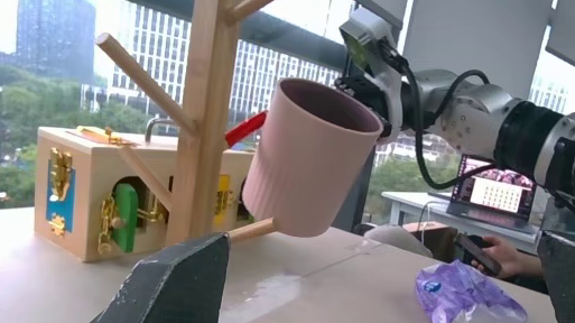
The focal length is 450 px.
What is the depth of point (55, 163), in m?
0.472
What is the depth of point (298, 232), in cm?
32.7
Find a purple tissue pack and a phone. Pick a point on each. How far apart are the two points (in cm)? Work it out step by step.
Purple tissue pack: at (467, 307), depth: about 45.6 cm
Phone: at (492, 266), depth: about 78.7 cm
Offset across the image: about 13.5 cm
Depth offset = 78.7 - 45.6 = 33.1 cm
Straight-line distance = sqrt(offset across the image^2 + depth offset^2) = sqrt(13.5^2 + 33.1^2) = 35.7 cm
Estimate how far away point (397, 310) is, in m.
0.508
